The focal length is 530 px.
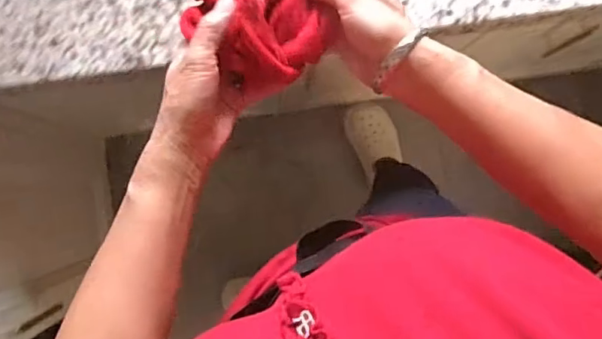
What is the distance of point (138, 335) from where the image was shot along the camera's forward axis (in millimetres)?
382

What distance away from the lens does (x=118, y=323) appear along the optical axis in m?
0.375

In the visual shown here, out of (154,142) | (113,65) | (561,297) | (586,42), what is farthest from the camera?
(586,42)

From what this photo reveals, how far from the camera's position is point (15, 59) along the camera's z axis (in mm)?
596

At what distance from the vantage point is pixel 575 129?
0.380m

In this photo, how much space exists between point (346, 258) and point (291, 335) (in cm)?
5.9

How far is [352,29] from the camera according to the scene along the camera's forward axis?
1.332 feet

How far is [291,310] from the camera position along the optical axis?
1.019 feet

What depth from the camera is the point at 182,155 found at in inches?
15.61

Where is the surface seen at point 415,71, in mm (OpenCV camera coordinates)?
(84, -72, 397)

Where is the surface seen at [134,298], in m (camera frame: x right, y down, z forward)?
(-0.121, 0.092, 0.382)

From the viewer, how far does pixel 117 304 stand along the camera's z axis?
37.6cm

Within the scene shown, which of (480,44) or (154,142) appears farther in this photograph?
(480,44)

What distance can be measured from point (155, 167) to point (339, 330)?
0.190 meters

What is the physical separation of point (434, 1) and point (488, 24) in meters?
0.069

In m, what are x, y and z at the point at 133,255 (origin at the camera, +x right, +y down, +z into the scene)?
(-0.122, 0.062, 0.385)

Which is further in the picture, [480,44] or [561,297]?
[480,44]

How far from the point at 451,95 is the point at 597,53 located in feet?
2.224

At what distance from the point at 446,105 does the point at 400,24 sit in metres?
0.069

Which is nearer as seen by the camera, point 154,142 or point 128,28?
point 154,142

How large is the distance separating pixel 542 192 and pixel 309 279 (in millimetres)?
180

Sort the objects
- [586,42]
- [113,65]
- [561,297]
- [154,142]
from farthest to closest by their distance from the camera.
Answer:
[586,42], [113,65], [154,142], [561,297]

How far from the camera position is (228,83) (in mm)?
459
